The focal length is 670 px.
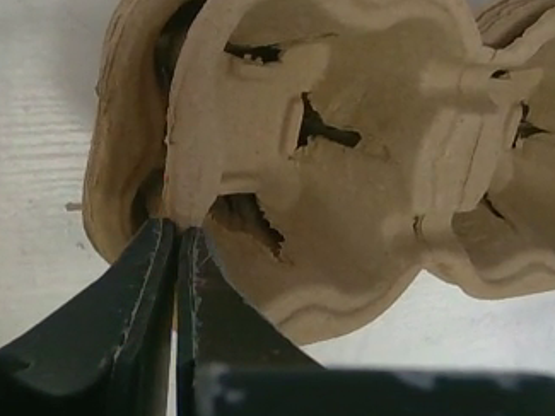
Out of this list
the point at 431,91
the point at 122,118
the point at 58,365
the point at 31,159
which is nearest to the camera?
the point at 58,365

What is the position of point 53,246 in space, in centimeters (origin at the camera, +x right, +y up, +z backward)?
(-8.7, -1.5, -25.4)

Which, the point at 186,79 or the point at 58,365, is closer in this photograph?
the point at 58,365

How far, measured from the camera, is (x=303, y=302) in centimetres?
19.1

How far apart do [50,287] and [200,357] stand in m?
0.201

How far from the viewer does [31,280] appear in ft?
0.845

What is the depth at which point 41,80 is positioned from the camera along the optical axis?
8.85 inches

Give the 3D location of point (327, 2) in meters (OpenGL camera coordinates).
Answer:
(0.012, 0.050, -0.163)

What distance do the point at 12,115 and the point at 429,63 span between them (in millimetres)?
140

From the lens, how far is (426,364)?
14.23 inches

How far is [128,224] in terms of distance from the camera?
18.7cm

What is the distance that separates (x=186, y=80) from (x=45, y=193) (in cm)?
12.2

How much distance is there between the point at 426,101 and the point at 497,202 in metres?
0.095

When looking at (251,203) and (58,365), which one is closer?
(58,365)

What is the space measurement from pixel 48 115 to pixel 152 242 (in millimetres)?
127

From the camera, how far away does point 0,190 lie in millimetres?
236

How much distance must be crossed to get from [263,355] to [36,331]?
0.030 meters

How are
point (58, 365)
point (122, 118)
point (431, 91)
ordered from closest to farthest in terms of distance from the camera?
1. point (58, 365)
2. point (122, 118)
3. point (431, 91)

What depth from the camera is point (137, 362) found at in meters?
0.077

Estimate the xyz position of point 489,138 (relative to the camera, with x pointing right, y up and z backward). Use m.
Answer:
(0.063, 0.021, -0.207)

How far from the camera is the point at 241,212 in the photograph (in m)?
0.216

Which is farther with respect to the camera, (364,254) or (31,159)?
(31,159)

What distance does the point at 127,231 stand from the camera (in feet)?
0.616
